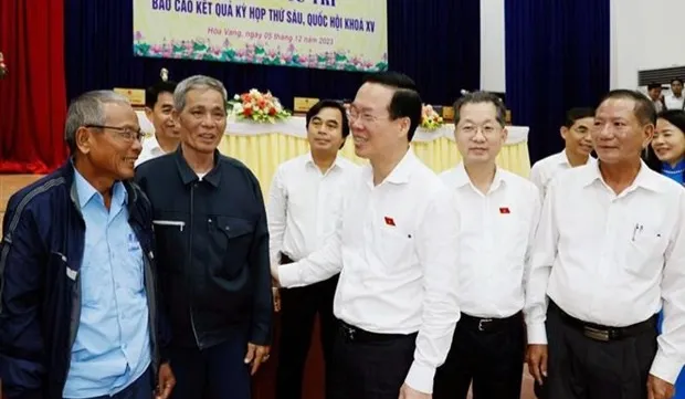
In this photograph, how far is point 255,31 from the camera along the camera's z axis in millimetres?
7867

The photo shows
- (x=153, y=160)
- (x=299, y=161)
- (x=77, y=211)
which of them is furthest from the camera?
(x=299, y=161)

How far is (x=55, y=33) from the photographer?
21.5 feet

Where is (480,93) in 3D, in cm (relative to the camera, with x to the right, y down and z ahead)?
(49, -38, 232)

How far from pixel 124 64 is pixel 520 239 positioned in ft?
20.4

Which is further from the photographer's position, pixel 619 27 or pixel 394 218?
pixel 619 27

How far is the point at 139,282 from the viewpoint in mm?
1727

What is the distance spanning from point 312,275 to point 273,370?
0.82 meters

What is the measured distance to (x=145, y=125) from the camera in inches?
182

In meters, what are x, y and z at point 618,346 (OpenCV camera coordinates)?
(0.82, 0.44, 1.95)

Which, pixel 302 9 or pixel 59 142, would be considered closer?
pixel 59 142

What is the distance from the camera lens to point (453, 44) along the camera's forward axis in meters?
9.85

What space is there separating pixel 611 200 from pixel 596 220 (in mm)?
76

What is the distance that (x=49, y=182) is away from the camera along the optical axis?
1604 mm

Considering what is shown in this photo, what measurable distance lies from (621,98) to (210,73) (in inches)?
255

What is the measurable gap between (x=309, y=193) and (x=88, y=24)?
5.15 metres

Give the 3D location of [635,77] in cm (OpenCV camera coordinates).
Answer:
(406, -168, 909)

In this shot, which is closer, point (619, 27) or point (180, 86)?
point (180, 86)

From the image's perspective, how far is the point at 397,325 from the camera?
1812 mm

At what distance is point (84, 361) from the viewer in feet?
5.26

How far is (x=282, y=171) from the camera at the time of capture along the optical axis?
316 cm

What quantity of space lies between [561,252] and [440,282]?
56 centimetres

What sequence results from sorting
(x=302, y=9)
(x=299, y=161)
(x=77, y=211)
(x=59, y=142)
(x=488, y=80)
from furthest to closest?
(x=488, y=80) → (x=302, y=9) → (x=59, y=142) → (x=299, y=161) → (x=77, y=211)
